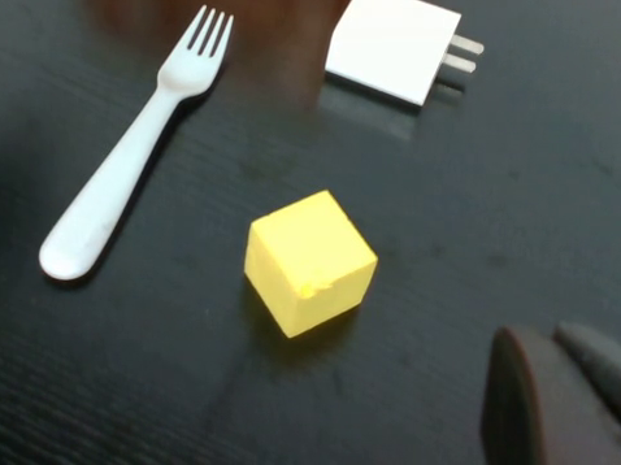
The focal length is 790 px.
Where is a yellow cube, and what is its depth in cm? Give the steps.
Location: (308, 263)
Opposite edges: (282, 208), (336, 316)
Size in the image = √((336 - 282)² + (316 - 208)²) = 121 px
True size ≈ 4.8 cm
Distance = focal length × true size / size in the image = 790 × 4.8 / 121 = 31.3 cm
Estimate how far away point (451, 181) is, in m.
0.358
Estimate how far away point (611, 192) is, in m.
0.360
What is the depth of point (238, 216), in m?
0.339
